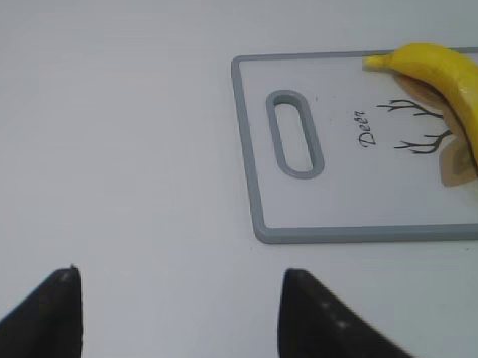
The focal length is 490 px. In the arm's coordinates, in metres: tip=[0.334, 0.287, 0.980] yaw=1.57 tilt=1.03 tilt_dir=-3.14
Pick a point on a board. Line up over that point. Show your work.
Board: pixel (375, 165)
Going straight down, the gripper lands: below the picture
Error right in the picture ~ 0.173 m
Error up in the picture ~ 0.227 m
Picture right, in the arm's axes = (cos(yaw), sin(yaw)) = (cos(1.57), sin(1.57)) = (0.001, 1.000)
Picture up, in the arm's axes = (-sin(yaw), cos(yaw)) = (-1.000, 0.001)
Move = error right * picture right + error up * picture up = 0.173 * (0.001, 1.000) + 0.227 * (-1.000, 0.001) = (-0.227, 0.173) m
Target = tip + move = (0.334, 0.287) + (-0.227, 0.173) = (0.107, 0.460) m
Distance to move = sqrt((-0.227)**2 + 0.173**2) = 0.285 m
Lined up to begin with (within 0.02 m)? 0.285 >= 0.02, so no
